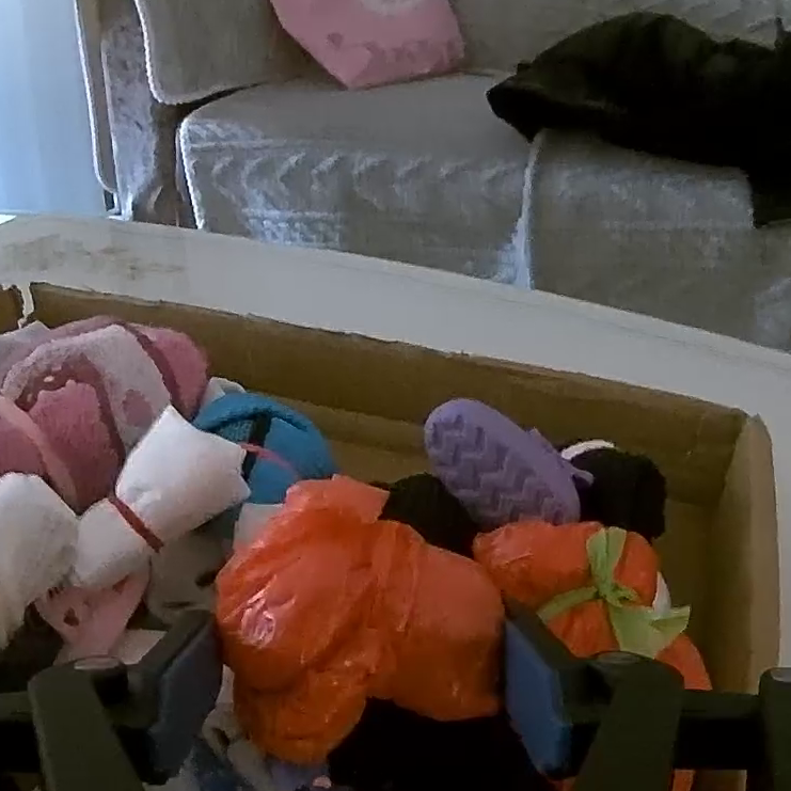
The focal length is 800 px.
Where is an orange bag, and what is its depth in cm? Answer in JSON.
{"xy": [337, 610], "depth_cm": 13.5}
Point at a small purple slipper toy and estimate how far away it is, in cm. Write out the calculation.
Pixel: (503, 470)
Opposite edges: (468, 510), (533, 431)
Size in the image = √((533 − 468)² + (510 − 431)²) = 102 px
Actual size ≈ 2.6 cm
Distance from the camera = focal length × actual size / size in the image = 800 × 2.6 / 102 = 20.4 cm
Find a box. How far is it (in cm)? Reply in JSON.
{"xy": [366, 393], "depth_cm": 29.5}
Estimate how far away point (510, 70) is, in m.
1.426
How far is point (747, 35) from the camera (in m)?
1.166
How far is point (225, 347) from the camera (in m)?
0.310
